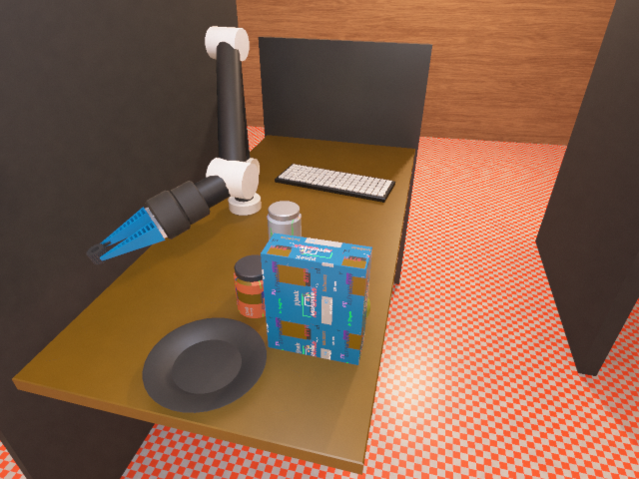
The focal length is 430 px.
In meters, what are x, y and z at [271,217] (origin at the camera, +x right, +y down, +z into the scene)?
(-0.101, -0.047, 0.893)

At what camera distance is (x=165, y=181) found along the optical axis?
123.2cm

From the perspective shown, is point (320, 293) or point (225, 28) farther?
point (225, 28)

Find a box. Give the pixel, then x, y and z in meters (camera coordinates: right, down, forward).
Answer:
(316, 296), at (-0.006, 0.091, 0.679)

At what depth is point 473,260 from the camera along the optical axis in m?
2.122

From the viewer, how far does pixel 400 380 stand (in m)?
1.509

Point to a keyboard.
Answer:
[336,183]

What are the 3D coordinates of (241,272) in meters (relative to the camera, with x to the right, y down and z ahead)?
(-0.144, 0.061, 0.784)

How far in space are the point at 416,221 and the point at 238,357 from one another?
186.6cm

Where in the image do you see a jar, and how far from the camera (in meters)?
(250, 286), 0.785 meters

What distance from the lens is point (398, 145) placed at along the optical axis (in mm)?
1617

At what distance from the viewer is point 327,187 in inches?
51.03

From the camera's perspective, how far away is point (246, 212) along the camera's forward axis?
1.165 meters

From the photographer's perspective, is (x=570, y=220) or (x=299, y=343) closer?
(x=299, y=343)

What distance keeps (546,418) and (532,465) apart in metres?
0.190

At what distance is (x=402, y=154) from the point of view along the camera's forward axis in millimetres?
1562

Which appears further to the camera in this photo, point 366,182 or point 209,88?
point 209,88

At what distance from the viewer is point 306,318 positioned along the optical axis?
0.710m

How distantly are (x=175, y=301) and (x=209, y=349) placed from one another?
6.50 inches

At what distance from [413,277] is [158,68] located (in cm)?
138.7

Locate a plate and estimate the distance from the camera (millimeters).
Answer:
(204,365), 731 millimeters
